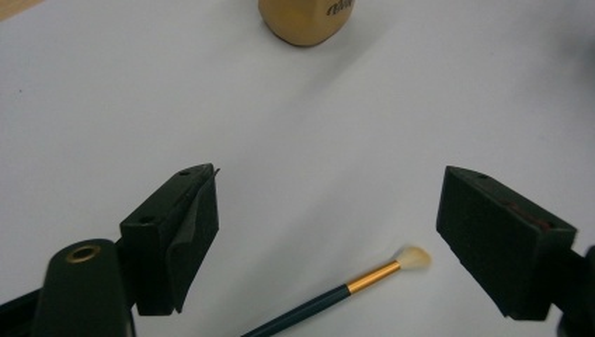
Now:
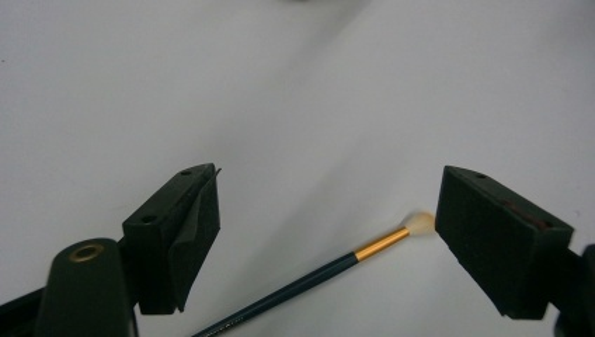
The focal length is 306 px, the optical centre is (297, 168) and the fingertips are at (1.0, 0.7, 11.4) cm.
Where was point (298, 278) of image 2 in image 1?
[288, 310]
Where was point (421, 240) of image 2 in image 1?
[412, 274]
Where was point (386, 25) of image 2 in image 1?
[382, 70]
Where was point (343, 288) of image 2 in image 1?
[337, 320]
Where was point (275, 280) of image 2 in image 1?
[266, 311]
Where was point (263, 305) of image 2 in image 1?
[254, 336]
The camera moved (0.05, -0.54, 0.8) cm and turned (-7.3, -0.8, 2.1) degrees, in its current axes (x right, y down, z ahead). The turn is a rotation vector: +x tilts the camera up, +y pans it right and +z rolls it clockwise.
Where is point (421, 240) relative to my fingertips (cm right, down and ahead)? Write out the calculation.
Same point in image 1: (412, 274)
Lens distortion: small
With the camera's turn undone = (412, 274) rotated by (7.3, 0.8, -2.1) degrees = (416, 228)
Parallax in y = 228 - 240 = -12 px
Pixels from centre = 228 - 168 = 60 px
Depth = (focal length * move down - pixels from centre * move ahead) / parallax = (306 * (-0.54) - 60 * 0.8) / (-12) = (-165.24 - 48) / (-12) = -213.24 / (-12) = 17.8 cm
Right of the camera = (x - centre x) * depth / focal length = (421 - 297) * 17.8 / 306 = 7.2 cm
Down from the camera = (y - centre y) * depth / focal length = (240 - 168) * 17.8 / 306 = 4.2 cm
From the fingertips = (right, down, depth) - fingertips = (7.2, 4.2, 17.8) - (1.0, 0.7, 11.4) = (6.2, 3.5, 6.4) cm
Would closing now pinch that exact spot? no
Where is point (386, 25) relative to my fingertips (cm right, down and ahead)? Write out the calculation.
Same point in image 1: (382, 70)
Lens distortion: small
With the camera's turn undone = (382, 70) rotated by (7.3, 0.8, -2.1) degrees = (387, 21)
Parallax in y = 21 - 25 = -4 px, too small to triangulate
Estimated depth: about 23.4 cm
Right of the camera = (x - centre x) * depth / focal length = (386 - 297) * 23.4 / 306 = 6.8 cm
Down from the camera = (y - centre y) * depth / focal length = (25 - 168) * 23.4 / 306 = -10.9 cm
From the fingertips = (right, down, depth) - fingertips = (6.8, -10.9, 23.4) - (1.0, 0.7, 11.4) = (5.8, -11.6, 12.0) cm
Would closing now pinch that exact spot? no
